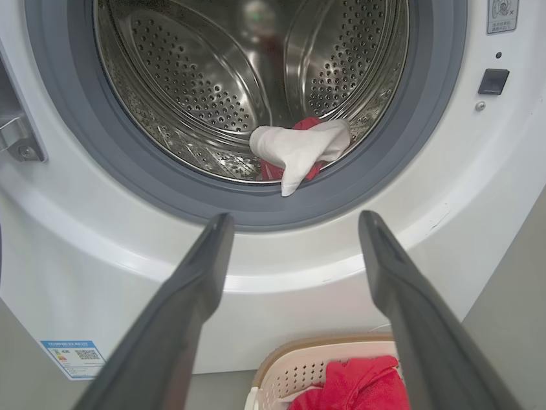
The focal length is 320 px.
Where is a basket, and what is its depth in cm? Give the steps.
Location: (293, 366)
Opposite edges: (252, 387), (384, 334)
Span in the image = √((384 − 252)² + (387 − 334)²) = 142 px
Physical span ≈ 18.5 cm
Depth = focal length × physical span / span in the image = 320 × 18.5 / 142 = 41.7 cm
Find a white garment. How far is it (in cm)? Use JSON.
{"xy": [290, 148], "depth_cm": 38.8}
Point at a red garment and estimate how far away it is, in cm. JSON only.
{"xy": [362, 386], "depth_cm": 39.8}
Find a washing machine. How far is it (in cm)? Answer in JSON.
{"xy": [123, 164], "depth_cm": 28.8}
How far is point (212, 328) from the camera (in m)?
0.417
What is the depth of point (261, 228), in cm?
35.1
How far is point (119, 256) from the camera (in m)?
0.336
